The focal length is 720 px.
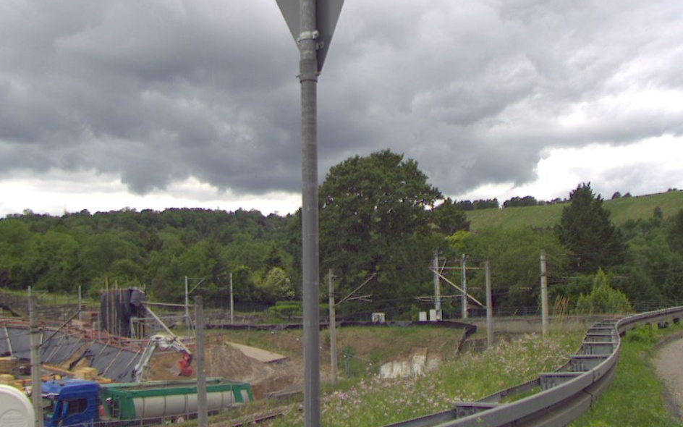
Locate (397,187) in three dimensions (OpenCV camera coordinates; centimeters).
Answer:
(584, -259, 7821)

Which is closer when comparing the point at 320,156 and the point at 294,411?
the point at 320,156

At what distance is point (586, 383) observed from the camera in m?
5.74

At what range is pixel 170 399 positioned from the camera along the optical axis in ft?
109

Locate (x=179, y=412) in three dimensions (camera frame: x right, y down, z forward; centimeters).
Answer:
(-784, 921, 3358)

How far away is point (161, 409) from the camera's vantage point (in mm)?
32770

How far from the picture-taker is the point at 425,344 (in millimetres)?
62235

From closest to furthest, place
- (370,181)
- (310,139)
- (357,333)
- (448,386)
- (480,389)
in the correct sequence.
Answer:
(310,139) < (448,386) < (480,389) < (357,333) < (370,181)

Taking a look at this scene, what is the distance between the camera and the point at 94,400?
30.0 metres

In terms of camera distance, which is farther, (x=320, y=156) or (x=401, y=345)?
(x=401, y=345)

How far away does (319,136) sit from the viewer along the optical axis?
3417 mm

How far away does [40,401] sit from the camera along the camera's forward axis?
2482 cm

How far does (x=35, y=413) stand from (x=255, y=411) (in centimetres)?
1033

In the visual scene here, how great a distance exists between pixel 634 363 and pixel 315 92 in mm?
10064

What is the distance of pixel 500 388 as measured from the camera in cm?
736

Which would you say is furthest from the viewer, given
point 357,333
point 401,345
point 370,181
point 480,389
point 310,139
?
point 370,181

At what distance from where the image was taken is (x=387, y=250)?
7949cm

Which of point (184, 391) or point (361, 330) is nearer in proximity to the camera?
point (184, 391)

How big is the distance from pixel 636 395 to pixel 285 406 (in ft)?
84.4

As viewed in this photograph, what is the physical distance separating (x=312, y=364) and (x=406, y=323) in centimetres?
939

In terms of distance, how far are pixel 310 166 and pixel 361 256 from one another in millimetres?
76688

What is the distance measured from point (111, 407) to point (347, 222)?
162ft

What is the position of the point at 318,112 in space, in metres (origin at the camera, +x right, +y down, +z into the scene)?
(-0.12, -0.47, 3.57)
